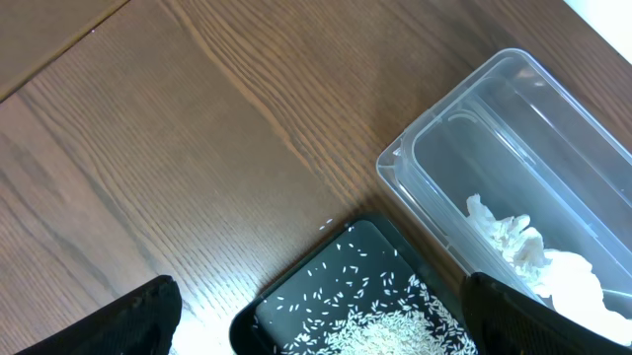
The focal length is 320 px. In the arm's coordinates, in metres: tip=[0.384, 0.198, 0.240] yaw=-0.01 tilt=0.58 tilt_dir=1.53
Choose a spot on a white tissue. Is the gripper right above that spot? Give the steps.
White tissue: pixel (554, 270)
Where the gripper would land: (312, 239)
Error right in the image: about 0.227 m
Error up in the image: about -0.025 m
Image right, in the arm's axes = (cos(yaw), sin(yaw)) = (cos(-0.01), sin(-0.01)) = (1.000, -0.010)
Image up, in the arm's axes = (-sin(yaw), cos(yaw)) = (0.010, 1.000)
Move = error right * image right + error up * image up = 0.227 * (1.000, -0.010) + (-0.025) * (0.010, 1.000) = (0.227, -0.027) m
New position = tip + move = (0.384, 0.198) + (0.227, -0.027) = (0.611, 0.171) m
Distance to move = sqrt(0.227^2 + (-0.027)^2) = 0.229 m
Lined up (within 0.02 m)? 0.229 >= 0.02, so no
